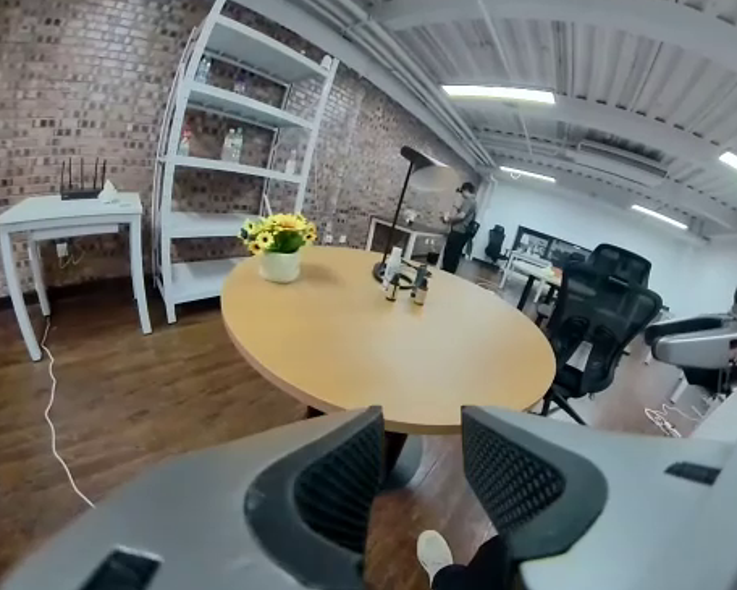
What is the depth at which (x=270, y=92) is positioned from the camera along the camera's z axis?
178.0 cm

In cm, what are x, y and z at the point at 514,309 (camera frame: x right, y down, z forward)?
(57.8, 6.4, 85.8)

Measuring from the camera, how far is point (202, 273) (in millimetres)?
1877

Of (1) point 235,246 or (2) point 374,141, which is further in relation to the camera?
(2) point 374,141

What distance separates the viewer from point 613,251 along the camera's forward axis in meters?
0.80

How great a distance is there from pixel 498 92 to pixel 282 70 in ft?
6.54

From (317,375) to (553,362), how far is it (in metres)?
0.58

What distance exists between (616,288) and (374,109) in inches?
125.53

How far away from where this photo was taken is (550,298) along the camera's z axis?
248.7 centimetres

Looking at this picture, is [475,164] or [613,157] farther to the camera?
[475,164]

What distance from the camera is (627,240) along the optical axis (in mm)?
3198

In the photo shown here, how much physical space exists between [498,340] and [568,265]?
2.635 feet

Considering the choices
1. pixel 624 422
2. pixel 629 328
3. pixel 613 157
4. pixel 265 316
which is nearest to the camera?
pixel 265 316

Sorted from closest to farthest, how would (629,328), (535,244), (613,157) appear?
(629,328), (613,157), (535,244)

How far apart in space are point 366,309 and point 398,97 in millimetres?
3462

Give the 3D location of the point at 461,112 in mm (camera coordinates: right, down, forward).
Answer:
(1538, -3279, 3464)

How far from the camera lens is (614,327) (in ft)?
2.75

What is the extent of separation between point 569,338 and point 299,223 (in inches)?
55.49

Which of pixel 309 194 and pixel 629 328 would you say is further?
pixel 309 194

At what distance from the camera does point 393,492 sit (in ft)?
2.86

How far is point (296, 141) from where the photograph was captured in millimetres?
2217

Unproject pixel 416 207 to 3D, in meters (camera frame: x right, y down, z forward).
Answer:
(0.832, -1.584, 4.170)

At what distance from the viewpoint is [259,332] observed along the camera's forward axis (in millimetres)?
451
